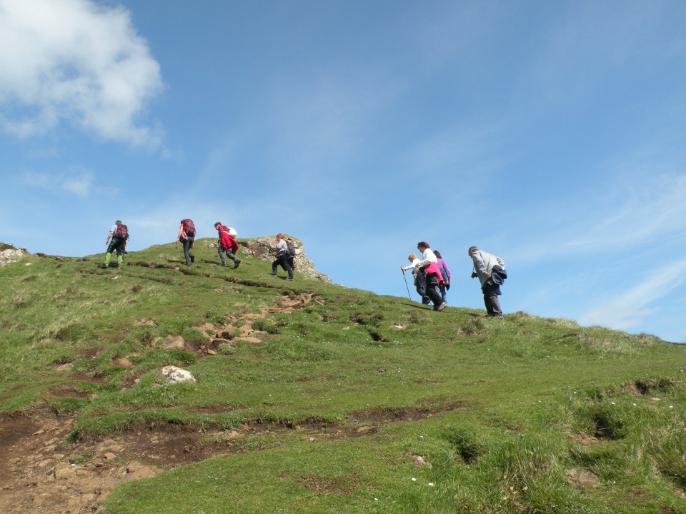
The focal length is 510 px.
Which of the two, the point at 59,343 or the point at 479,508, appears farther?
the point at 59,343

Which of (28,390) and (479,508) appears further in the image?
(28,390)

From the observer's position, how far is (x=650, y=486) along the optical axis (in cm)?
964

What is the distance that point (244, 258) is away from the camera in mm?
50938

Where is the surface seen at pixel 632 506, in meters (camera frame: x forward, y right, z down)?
(9.06, 5.17, 4.46)

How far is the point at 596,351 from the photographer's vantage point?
818 inches

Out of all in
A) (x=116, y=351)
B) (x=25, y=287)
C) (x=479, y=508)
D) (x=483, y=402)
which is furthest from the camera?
(x=25, y=287)

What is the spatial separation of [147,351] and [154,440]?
8.22 m

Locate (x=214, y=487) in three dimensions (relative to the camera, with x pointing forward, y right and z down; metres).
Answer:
(9.59, -2.44, 4.35)

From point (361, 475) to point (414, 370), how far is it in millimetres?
9729

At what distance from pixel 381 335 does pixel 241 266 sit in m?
21.3

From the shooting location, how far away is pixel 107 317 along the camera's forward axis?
1001 inches

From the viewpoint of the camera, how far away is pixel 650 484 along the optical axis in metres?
9.72

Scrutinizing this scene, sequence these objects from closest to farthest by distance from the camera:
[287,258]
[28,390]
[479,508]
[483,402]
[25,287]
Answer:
[479,508] < [483,402] < [28,390] < [25,287] < [287,258]

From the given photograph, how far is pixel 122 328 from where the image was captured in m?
23.7

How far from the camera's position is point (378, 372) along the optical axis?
18938 mm

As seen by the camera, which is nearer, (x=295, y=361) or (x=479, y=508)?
(x=479, y=508)

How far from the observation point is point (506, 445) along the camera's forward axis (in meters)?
10.8

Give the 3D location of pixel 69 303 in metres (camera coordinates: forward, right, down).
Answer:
(28.53, -15.36, 2.63)

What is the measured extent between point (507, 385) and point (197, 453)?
359 inches

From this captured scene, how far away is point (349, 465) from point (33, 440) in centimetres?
904

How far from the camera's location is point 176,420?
13703 millimetres

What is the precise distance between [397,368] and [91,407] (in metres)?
10.4
